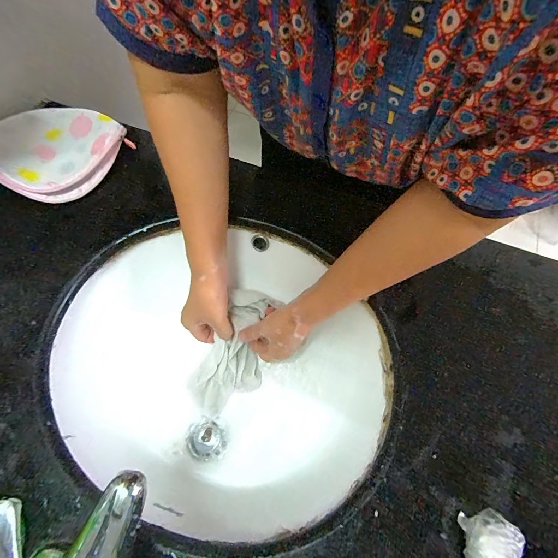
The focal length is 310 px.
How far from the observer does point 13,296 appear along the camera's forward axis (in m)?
0.41

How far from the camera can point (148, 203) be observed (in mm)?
454

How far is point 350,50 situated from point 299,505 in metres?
0.49

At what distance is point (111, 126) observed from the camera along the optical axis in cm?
48.2

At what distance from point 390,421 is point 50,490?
0.36m

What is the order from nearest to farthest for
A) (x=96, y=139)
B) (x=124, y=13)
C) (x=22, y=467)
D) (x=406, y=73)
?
(x=406, y=73) → (x=124, y=13) → (x=22, y=467) → (x=96, y=139)

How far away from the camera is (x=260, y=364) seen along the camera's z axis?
0.50 m

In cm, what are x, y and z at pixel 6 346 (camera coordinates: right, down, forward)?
(-32.7, 8.1, 37.5)

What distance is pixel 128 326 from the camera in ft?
1.62

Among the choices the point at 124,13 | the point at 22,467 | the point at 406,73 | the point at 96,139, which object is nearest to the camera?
the point at 406,73

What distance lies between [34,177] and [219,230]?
283 millimetres

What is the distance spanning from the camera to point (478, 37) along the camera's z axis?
156 mm

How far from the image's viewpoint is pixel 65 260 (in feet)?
1.43

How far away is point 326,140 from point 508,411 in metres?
0.36

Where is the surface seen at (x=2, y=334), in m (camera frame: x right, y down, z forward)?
(-0.338, 0.068, 0.382)

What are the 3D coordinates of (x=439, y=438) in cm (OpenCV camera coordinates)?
(17.3, 17.2, 33.8)

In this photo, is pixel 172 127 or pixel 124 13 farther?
pixel 172 127

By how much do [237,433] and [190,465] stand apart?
0.254 feet

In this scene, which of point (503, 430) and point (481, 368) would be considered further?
point (481, 368)

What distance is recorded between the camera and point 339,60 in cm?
21.7

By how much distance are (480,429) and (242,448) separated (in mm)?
311

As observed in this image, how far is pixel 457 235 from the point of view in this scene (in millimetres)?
291
